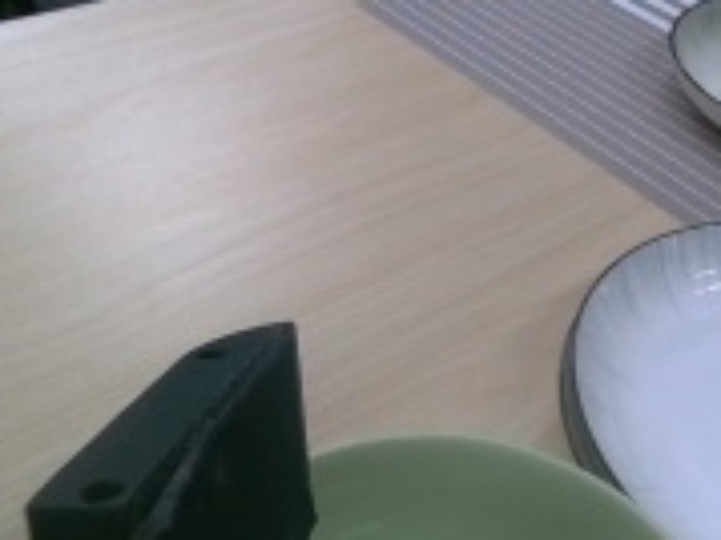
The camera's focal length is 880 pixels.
Q: I need the actual distance from pixel x=630, y=259 to pixel x=106, y=251, not the on-screen one.
A: Roughly 20.8 cm.
Q: Please tell me the depth of pixel x=102, y=481 as seen from the camera.
A: Roughly 7.1 cm.
Q: Guess how far pixel x=2, y=489 is from the lens.
A: Roughly 29.2 cm.
Q: Is pixel x=424, y=400 more in the foreground than pixel x=356, y=130? Answer yes or no.
A: Yes.
Q: How far is pixel x=42, y=312 from where the picture was taken?
A: Roughly 35.1 cm.
Q: Is pixel x=630, y=259 nearer the camera than pixel x=106, y=251 is? Answer yes or no.
A: Yes.
Q: How far is pixel x=356, y=130 away from pixel x=2, y=489?
A: Roughly 23.4 cm.
